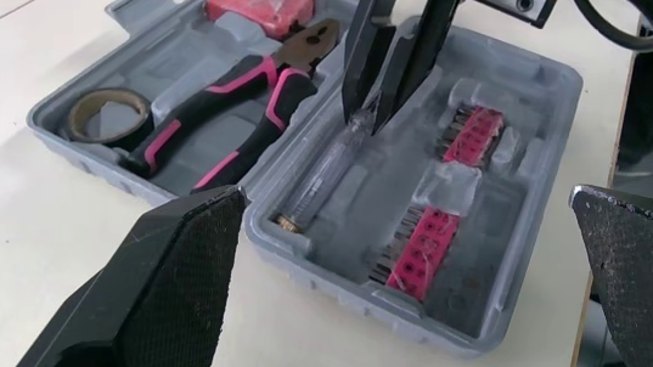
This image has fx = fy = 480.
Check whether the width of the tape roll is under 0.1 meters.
yes

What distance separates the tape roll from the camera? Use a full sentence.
The depth at the tape roll is 0.247 meters.

